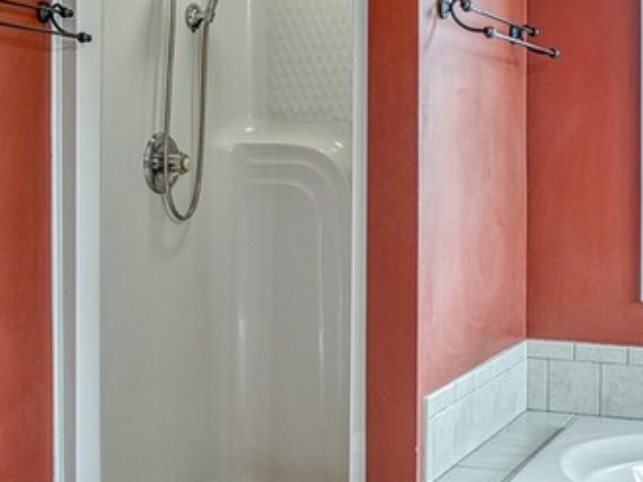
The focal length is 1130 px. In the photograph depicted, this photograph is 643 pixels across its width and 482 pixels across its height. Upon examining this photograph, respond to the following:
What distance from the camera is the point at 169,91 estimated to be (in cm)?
316

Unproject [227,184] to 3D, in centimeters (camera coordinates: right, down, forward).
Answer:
(-28, -17, 339)

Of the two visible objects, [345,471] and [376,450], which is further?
[345,471]

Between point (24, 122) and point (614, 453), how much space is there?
5.34ft

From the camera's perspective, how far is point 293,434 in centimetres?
337

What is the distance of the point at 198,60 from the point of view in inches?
129

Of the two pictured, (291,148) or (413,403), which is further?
(291,148)

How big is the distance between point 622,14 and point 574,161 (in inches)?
16.6

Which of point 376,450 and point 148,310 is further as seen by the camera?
point 148,310

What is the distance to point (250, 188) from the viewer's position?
11.1 feet

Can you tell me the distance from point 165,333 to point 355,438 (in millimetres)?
836

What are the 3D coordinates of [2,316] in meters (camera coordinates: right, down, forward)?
(-0.72, 0.17, 2.60)

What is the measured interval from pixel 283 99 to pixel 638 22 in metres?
1.05

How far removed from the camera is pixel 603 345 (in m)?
3.12

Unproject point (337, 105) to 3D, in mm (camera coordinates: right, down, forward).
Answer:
(48, -395, 3281)

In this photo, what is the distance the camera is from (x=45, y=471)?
2771mm

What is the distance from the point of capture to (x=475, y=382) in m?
2.78

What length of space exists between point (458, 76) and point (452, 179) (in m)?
0.24

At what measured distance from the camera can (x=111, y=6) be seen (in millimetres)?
2863

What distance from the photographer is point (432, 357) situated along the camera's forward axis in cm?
253

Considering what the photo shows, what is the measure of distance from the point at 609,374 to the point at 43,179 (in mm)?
1590
